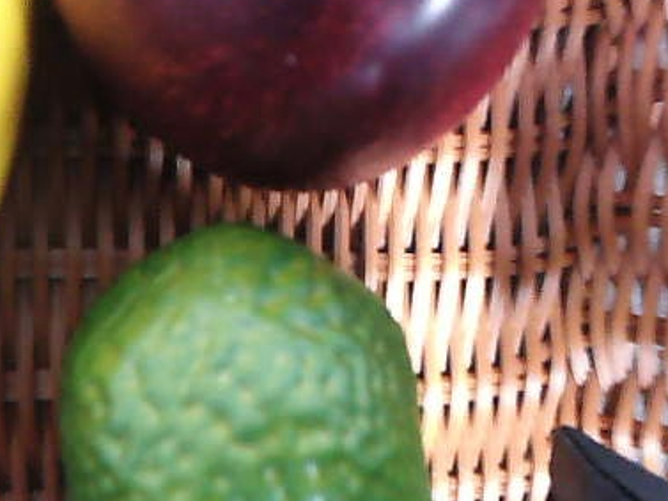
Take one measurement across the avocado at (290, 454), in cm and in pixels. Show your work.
True span ~ 4.9 cm
Edge pixels: (62, 454), (424, 454)
Apparent span = 424 - 62 = 362 px
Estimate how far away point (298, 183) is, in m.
0.113
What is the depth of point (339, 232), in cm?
15.1
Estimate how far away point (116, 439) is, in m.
0.099
